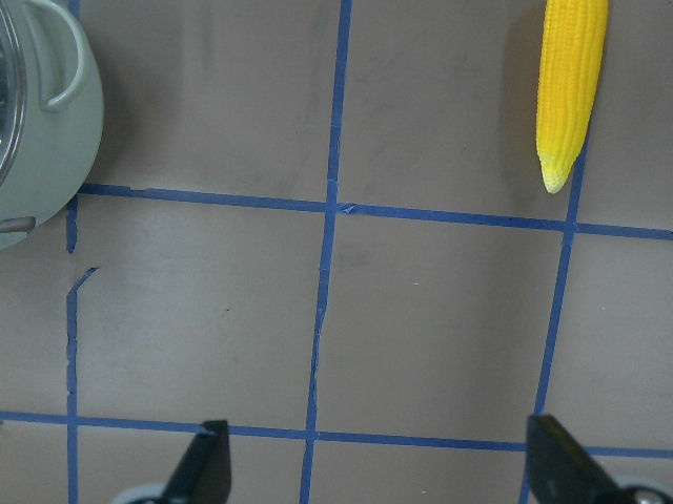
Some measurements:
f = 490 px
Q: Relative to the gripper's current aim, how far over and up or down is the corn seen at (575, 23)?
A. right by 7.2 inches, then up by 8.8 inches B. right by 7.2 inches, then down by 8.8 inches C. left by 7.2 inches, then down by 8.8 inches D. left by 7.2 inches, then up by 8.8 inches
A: A.
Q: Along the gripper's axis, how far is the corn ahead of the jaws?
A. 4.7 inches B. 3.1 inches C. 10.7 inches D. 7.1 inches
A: C.
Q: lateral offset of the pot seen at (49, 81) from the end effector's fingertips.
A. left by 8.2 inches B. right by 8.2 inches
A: A.
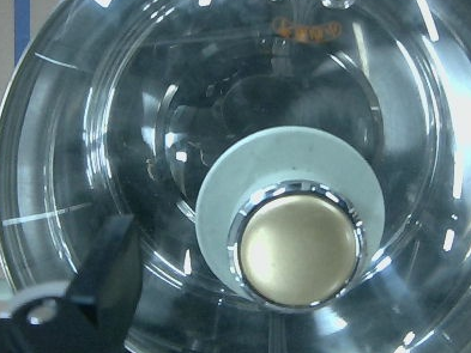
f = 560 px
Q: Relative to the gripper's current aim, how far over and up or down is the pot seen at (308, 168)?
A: right by 0.1 inches, then up by 0.3 inches
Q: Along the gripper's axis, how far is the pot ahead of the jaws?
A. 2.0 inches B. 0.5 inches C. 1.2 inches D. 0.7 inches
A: C.
